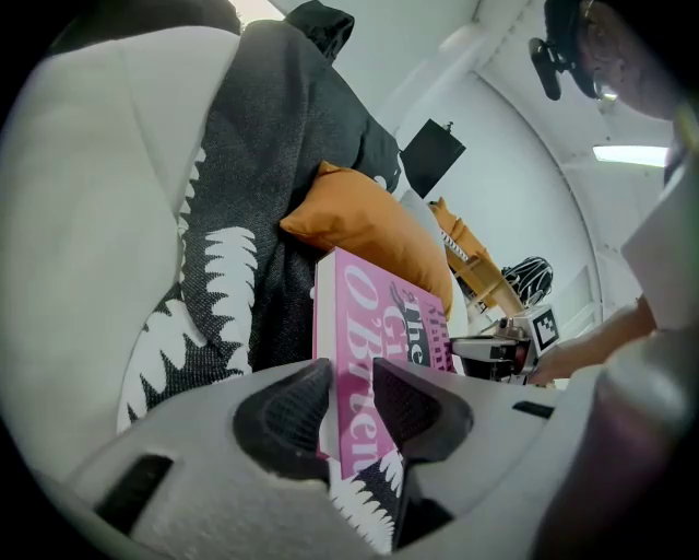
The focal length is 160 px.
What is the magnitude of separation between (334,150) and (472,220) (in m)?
2.68

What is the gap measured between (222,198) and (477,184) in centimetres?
289.5

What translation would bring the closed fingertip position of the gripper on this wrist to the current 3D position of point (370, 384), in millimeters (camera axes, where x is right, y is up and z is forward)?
(8, -27, 1)

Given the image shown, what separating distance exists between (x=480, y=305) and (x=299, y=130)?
312.1 cm

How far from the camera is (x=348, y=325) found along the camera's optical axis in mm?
114

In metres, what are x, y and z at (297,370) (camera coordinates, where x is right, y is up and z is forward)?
(-0.030, -0.053, 0.084)

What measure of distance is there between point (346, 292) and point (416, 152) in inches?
62.79

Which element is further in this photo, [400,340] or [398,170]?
[398,170]

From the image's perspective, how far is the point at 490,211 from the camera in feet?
6.30

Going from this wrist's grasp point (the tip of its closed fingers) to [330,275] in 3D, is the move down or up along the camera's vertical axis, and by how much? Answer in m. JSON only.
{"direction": "up", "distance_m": 0.055}

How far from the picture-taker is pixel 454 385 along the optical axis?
0.06 m

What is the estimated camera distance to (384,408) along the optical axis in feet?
0.31

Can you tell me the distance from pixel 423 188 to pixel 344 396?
1.60 meters

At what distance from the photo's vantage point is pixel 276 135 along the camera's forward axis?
0.519 feet

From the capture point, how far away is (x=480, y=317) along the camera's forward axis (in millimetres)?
2140

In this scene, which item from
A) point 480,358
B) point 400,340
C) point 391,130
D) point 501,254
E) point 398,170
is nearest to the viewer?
point 400,340

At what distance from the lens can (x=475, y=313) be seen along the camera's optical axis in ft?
7.10

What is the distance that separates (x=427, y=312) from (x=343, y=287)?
115 mm

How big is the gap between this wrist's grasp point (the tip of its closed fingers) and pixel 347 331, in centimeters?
1.8

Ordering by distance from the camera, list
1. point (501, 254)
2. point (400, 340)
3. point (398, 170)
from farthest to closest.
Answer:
point (501, 254) → point (398, 170) → point (400, 340)

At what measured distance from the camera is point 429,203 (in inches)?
85.53

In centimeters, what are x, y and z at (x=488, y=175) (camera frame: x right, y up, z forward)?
(200.0, 147.5, 171.2)

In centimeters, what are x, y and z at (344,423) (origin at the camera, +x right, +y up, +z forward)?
(-0.4, -10.4, 9.4)

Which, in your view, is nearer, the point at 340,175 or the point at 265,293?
the point at 265,293

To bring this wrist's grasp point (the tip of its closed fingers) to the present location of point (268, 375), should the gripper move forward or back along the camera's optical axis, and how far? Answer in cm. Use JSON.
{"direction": "back", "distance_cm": 3.4}

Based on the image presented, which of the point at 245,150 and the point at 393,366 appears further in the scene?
the point at 245,150

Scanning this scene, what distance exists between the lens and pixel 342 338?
0.11 m
